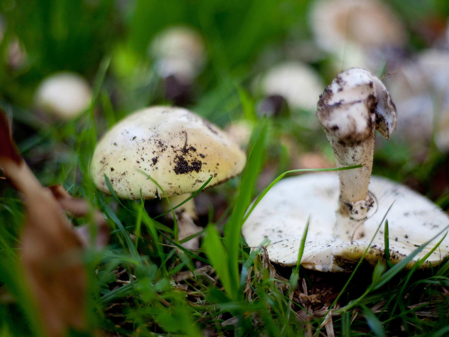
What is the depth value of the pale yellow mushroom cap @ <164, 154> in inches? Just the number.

6.5

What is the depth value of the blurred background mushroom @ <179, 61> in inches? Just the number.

14.5

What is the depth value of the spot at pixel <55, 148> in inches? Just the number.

10.2

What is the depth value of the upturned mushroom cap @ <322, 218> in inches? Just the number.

7.9

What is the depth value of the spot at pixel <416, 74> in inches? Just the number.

12.3

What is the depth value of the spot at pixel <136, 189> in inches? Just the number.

6.3

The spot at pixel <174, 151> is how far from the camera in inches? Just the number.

6.5

